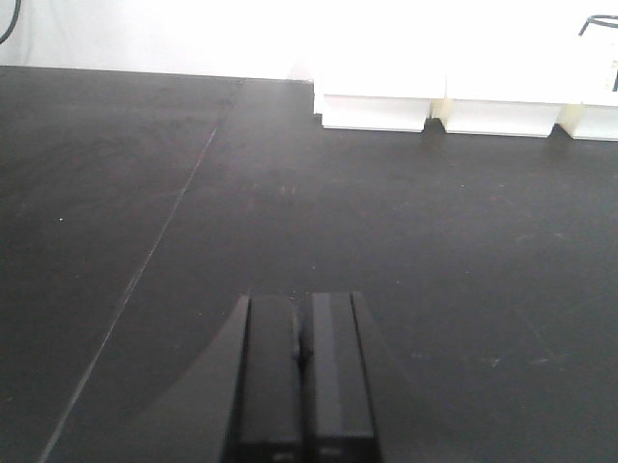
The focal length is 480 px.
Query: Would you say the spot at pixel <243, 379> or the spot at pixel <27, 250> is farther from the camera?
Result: the spot at pixel <27, 250>
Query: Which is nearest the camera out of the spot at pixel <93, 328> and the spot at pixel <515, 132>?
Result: the spot at pixel <93, 328>
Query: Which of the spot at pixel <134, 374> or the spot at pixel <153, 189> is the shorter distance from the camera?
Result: the spot at pixel <134, 374>
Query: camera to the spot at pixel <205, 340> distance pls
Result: roughly 0.304 metres
